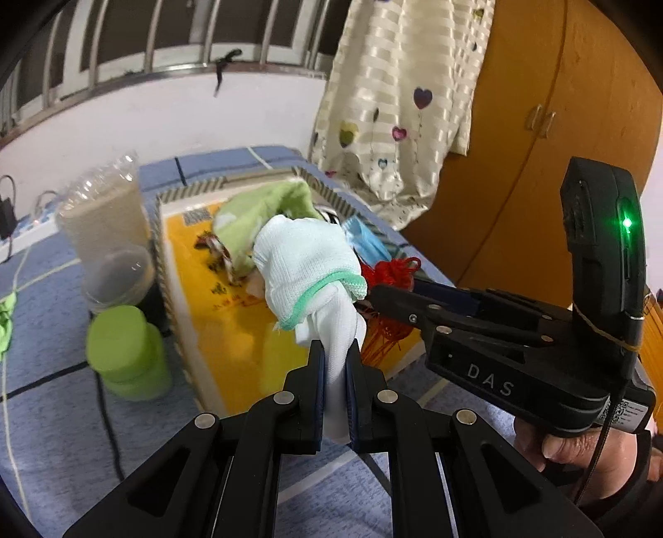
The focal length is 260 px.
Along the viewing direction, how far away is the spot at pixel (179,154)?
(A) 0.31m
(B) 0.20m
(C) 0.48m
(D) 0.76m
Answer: C
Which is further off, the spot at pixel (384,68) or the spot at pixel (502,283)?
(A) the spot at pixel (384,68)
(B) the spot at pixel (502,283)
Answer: B
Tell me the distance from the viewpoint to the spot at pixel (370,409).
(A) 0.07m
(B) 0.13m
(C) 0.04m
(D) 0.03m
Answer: A
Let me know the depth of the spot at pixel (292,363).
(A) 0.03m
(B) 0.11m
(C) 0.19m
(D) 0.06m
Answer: C
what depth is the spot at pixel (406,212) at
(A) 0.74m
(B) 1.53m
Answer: A
